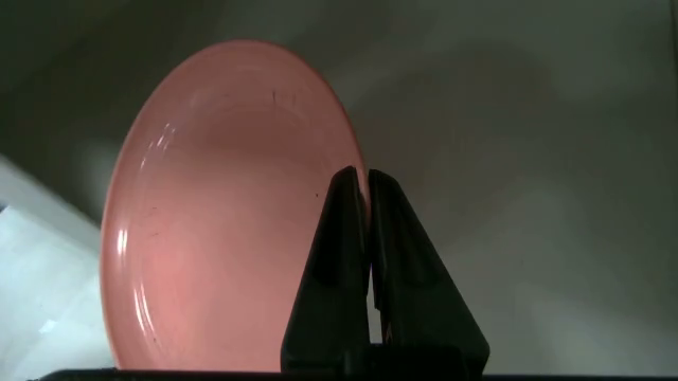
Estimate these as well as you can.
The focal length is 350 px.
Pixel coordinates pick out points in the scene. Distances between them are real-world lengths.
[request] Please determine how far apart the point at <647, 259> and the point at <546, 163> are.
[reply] Around 0.086 m, point to point.
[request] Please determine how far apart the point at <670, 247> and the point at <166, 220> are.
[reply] Around 0.301 m, point to point.
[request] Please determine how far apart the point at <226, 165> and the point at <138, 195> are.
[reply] Around 0.056 m, point to point.
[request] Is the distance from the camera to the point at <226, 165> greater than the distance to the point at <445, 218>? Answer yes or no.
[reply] No
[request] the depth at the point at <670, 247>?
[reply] Maybe 0.214 m.
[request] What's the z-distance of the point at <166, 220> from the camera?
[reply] Roughly 0.186 m.
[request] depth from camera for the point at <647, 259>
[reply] Depth: 0.212 m.
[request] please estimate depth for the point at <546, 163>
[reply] The camera is 0.258 m from the point at <546, 163>.
